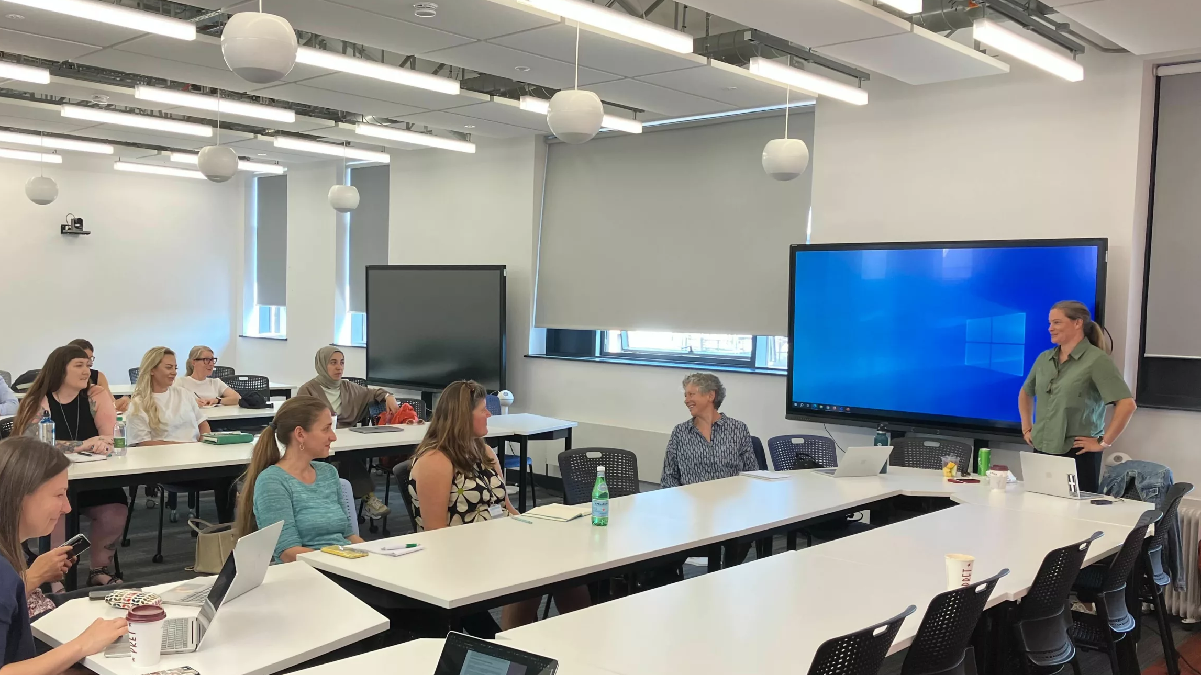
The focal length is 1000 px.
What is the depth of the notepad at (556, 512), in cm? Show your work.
Endpoints: (529, 510), (590, 515)
Physical span ≈ 26.6 cm
Span in the image = sqrt((590 - 529)^2 + (515 - 510)^2) = 61 px
Distance from the camera = focal length * physical span / span in the image = 1000 * 26.6 / 61 = 436.1 cm
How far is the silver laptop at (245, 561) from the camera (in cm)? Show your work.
Endpoints: (163, 604), (283, 523)
Physical span ≈ 41.5 cm
Span in the image = sqrt((283 - 163)^2 + (604 - 523)^2) = 145 px
Distance from the camera = focal length * physical span / span in the image = 1000 * 41.5 / 145 = 286.2 cm
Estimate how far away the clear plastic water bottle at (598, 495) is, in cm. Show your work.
Endpoints: (600, 465), (600, 526)
Physical span ≈ 24.9 cm
Span in the image = 526 - 465 = 61 px
Distance from the camera = focal length * physical span / span in the image = 1000 * 24.9 / 61 = 408.2 cm
